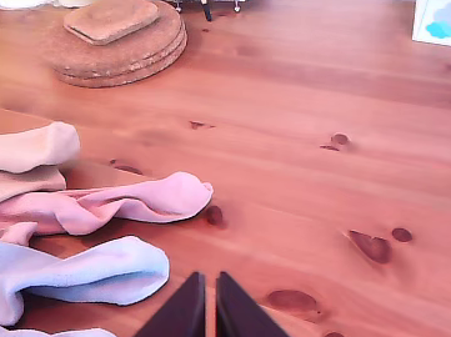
teleop here, will the cork coasters at <116, 43> fit between the pads at 96 mm open?
No.
